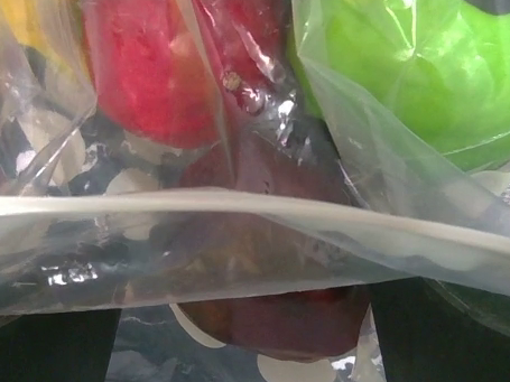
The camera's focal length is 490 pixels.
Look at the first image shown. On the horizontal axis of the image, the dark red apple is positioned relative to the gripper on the left.
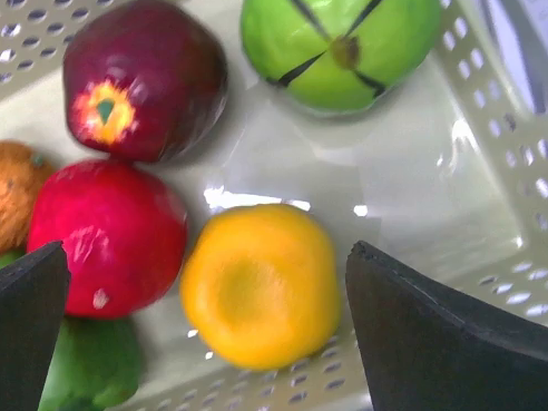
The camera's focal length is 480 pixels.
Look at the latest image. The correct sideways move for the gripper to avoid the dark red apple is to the right.
